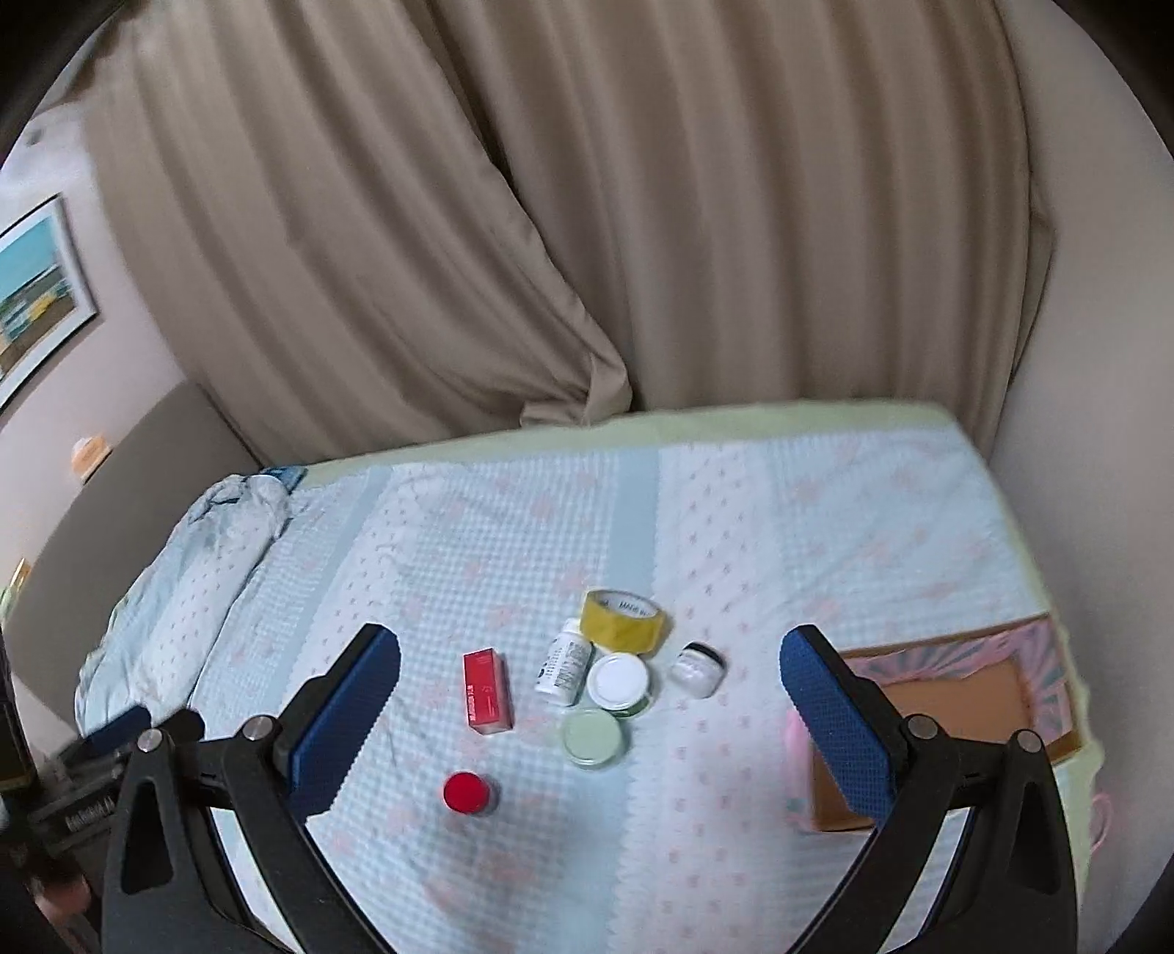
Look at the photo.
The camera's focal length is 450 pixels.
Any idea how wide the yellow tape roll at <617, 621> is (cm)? Approximately 9.8 cm.
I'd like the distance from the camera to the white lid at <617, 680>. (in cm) Approximately 48.1 cm.
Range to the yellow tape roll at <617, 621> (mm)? Approximately 494 mm.
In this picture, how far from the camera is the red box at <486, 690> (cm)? Approximately 51.9 cm.
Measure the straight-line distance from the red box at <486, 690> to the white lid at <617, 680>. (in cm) Approximately 16.7 cm.
